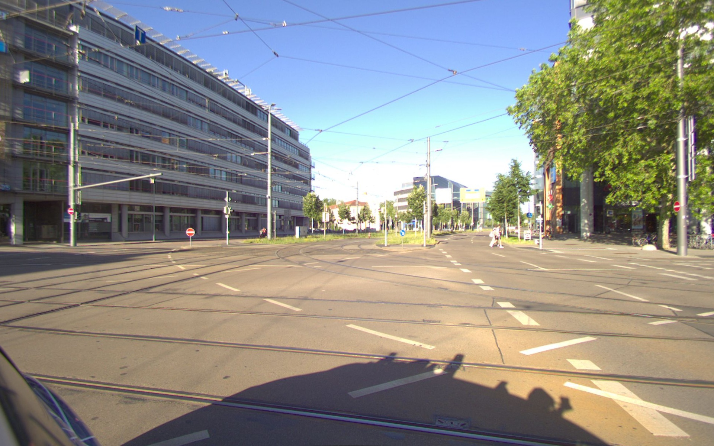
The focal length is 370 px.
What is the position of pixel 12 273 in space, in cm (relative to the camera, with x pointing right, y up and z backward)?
(-1338, -199, -1466)

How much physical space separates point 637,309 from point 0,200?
152 feet

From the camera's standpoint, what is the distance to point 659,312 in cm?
712

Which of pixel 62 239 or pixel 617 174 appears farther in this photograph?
pixel 62 239

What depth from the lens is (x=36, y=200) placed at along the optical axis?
36407 millimetres

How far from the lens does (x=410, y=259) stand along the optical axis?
20.7 m

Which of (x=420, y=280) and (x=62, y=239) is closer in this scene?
(x=420, y=280)

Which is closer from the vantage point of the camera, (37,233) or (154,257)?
(154,257)

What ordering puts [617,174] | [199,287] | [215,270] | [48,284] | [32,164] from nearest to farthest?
[199,287], [48,284], [215,270], [617,174], [32,164]

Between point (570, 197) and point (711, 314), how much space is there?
1947 inches

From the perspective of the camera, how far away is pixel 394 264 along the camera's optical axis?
59.2 feet

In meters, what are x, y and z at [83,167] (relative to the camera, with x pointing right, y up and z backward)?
(-27.98, 5.53, -38.68)

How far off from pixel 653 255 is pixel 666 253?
1.58 metres

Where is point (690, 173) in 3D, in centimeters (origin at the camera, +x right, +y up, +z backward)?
(1911, 268, -2092)

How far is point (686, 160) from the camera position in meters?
21.0

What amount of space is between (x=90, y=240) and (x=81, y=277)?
1333 inches

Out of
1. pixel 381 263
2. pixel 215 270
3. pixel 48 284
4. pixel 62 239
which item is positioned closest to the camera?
pixel 48 284

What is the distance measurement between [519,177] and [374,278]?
2721cm

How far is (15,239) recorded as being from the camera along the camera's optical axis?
34.8 m

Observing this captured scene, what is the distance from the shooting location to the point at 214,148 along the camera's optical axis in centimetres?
5758

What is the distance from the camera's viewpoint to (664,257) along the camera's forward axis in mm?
22790

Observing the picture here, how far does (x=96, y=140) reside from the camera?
3988 cm

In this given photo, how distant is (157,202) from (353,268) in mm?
39503
